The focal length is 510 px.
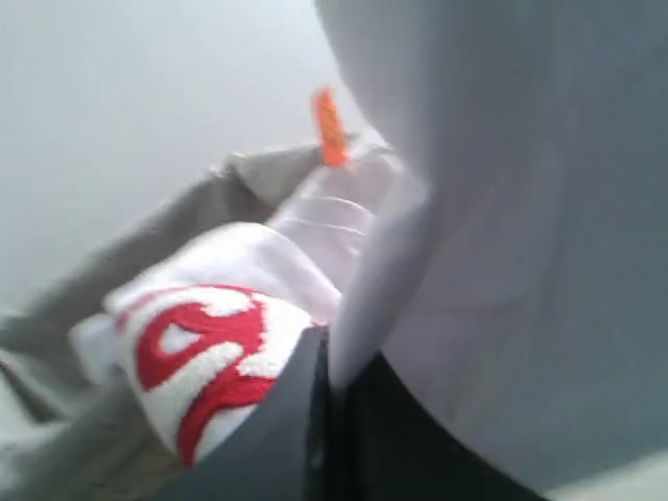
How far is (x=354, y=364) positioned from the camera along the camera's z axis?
0.096 metres

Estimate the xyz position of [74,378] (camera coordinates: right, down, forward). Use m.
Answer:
(-0.242, 0.142, 0.488)

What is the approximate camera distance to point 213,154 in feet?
2.137

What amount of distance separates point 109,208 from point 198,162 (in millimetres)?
124

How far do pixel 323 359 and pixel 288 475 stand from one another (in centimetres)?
3.5

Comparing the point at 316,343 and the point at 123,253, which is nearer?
the point at 316,343

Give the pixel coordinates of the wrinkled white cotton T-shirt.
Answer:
[491,261]

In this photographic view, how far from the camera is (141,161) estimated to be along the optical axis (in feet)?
1.924

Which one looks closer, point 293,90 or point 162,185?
point 162,185

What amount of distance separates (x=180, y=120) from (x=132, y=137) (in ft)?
0.215

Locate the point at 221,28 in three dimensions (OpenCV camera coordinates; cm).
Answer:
(-14.3, -25.8, 67.1)

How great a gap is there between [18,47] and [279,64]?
333 mm

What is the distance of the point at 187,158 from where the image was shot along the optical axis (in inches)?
24.67

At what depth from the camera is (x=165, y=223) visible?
54.3cm

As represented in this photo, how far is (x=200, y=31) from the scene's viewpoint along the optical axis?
0.648m

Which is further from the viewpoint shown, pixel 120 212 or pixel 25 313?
pixel 120 212

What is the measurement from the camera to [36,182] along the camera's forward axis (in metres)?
0.509

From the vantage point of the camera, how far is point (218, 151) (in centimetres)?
65.7
